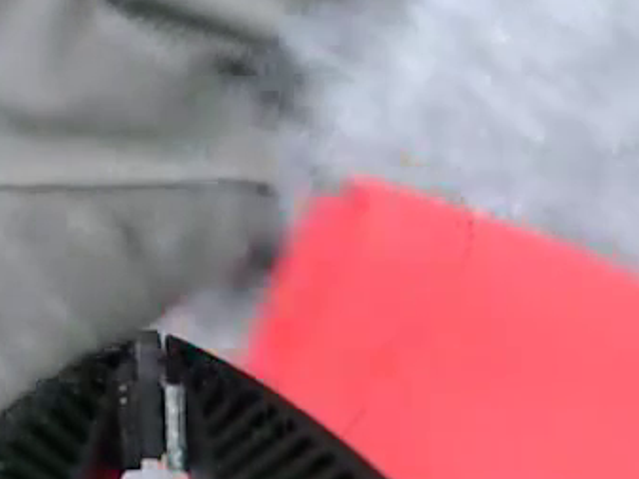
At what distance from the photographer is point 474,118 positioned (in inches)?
6.02

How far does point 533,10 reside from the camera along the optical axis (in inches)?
5.86

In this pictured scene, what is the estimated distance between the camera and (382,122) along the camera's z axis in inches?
5.90

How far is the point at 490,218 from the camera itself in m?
0.158

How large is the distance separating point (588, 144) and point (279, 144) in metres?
0.054

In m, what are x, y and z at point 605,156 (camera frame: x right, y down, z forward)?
(0.049, -0.015, 0.159)

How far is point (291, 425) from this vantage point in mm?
119

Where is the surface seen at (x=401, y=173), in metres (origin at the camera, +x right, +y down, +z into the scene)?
(0.014, -0.012, 0.154)

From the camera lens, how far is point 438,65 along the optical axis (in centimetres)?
14.9

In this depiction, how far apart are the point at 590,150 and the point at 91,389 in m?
0.095

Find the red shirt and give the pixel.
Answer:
(522,419)

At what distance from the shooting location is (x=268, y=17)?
141 mm

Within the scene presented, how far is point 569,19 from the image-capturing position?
0.495 ft
